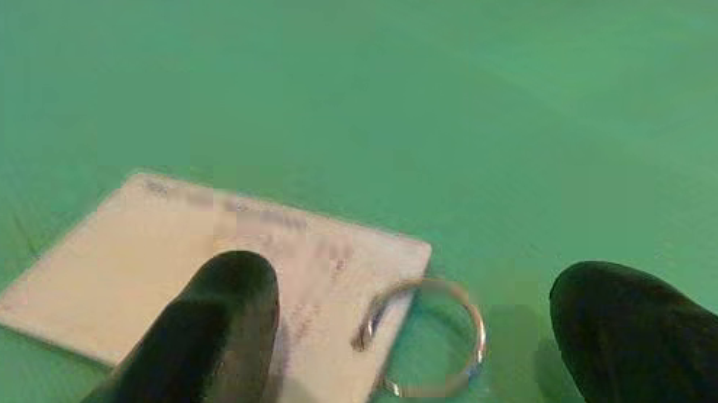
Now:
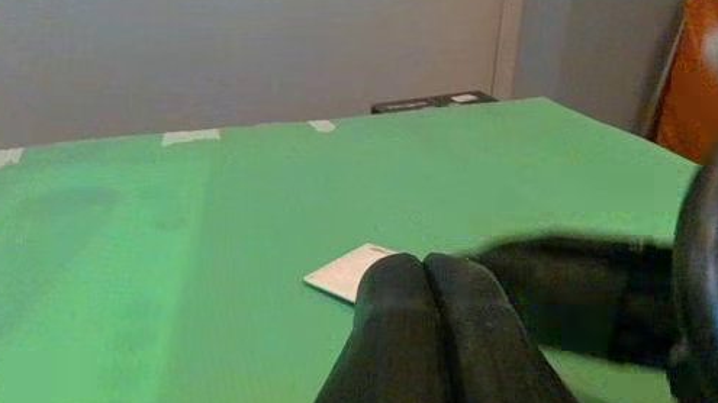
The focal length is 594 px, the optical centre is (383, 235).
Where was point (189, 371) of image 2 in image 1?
out of view
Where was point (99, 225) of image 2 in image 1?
out of view
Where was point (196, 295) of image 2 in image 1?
out of view
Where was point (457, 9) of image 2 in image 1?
out of view
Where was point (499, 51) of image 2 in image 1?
out of view
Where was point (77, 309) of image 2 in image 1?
out of view
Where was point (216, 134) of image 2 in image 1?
out of view
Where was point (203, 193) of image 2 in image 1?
out of view
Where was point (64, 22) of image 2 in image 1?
out of view
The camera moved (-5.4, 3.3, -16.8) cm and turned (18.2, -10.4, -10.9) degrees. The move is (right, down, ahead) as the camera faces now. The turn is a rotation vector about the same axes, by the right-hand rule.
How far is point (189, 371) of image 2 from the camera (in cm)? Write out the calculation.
In image 1: out of view, so can't triangulate
Depth by eye ~ 24.4 cm
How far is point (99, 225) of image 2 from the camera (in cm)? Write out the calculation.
In image 1: out of view, so can't triangulate
Depth by eye ~ 34.6 cm
